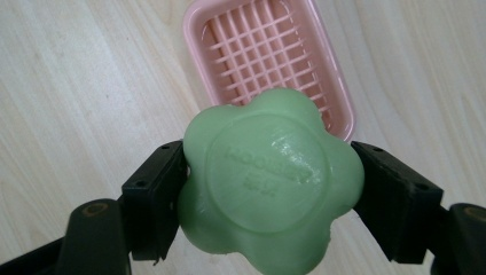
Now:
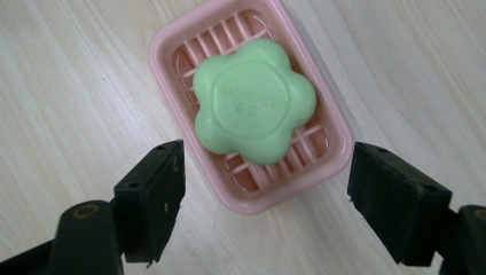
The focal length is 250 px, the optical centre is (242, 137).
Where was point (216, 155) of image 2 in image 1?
hidden
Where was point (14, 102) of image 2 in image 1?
[31, 49]
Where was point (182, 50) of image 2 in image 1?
[209, 23]
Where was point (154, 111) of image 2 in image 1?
[174, 76]
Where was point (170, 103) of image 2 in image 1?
[199, 70]
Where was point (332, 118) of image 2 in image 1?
[339, 101]
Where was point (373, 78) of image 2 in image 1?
[372, 71]
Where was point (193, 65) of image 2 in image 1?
[217, 38]
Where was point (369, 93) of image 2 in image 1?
[367, 84]
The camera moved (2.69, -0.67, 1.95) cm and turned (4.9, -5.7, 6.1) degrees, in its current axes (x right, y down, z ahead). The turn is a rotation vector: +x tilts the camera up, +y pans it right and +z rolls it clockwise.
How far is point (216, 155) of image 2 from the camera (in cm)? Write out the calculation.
Same point in image 1: hidden, so can't triangulate
Depth ≈ 14.6 cm
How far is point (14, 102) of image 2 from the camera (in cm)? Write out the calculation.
Same point in image 1: (31, 49)
Lens distortion: small
Without the rotation = (31, 49) rotated by (-4.9, 5.7, -6.1) degrees = (68, 97)
Parallax in x = 68 - 14 = 54 px
Pixels from centre = 68 - 242 = -174 px
Depth = (focal length * move right - pixels from centre * move ahead) / parallax = (250 * 2.69 - (-174) * 1.95) / 54 = (672.5 - (-339.3)) / 54 = 1011.8 / 54 = 18.7 cm
